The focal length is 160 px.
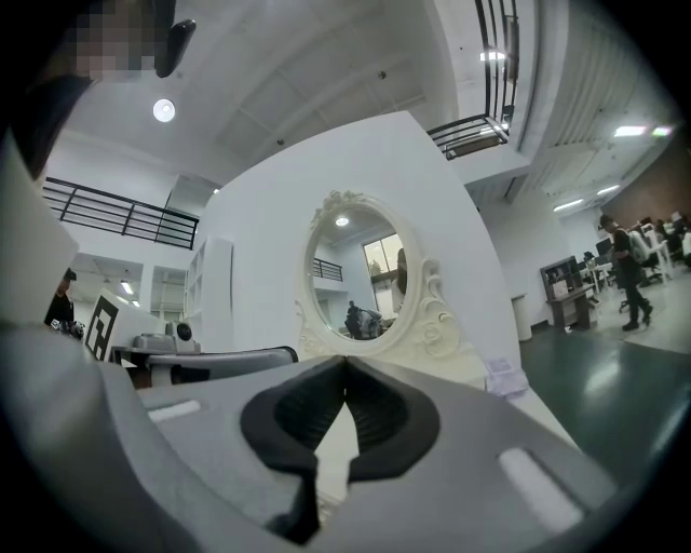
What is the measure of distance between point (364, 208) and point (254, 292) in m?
0.917

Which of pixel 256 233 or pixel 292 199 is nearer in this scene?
pixel 292 199

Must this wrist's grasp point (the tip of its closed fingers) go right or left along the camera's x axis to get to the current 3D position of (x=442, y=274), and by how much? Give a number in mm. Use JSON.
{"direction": "right", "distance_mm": 325}

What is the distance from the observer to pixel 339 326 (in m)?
0.688

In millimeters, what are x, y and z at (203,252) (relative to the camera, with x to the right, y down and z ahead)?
(-1277, -221, 1166)

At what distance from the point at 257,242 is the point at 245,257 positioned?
0.625ft

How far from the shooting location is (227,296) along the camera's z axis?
120.7 centimetres

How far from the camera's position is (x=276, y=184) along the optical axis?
3.739 feet

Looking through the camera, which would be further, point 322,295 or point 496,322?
point 322,295

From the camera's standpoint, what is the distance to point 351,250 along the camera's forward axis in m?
0.723

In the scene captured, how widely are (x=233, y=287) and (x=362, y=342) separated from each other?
4.065ft

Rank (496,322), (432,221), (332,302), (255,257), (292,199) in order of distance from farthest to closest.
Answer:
(255,257)
(292,199)
(332,302)
(432,221)
(496,322)

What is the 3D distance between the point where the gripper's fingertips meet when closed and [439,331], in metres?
0.453

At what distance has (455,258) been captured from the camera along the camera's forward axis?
486 millimetres

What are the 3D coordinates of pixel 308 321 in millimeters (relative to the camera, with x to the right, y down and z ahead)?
(-176, 202, 715)

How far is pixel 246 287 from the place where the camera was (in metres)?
1.118

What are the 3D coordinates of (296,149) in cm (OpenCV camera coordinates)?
(-41.7, -105.5, 111.2)

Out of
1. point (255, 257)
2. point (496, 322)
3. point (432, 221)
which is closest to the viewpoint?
point (496, 322)

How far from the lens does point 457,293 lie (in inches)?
18.37

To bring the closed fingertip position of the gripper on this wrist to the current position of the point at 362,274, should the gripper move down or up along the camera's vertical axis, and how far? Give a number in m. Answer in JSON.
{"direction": "up", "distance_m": 0.062}

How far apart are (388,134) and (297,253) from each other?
2.708 ft

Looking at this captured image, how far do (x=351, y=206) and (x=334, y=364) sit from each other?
2.287 ft

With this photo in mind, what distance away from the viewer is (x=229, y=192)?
1.830 metres

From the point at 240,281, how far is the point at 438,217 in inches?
54.87

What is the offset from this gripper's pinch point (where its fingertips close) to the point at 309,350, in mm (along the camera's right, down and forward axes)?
(-161, 277, 577)

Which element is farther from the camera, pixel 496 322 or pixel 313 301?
pixel 313 301

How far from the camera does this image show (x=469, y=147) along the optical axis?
1.873 m
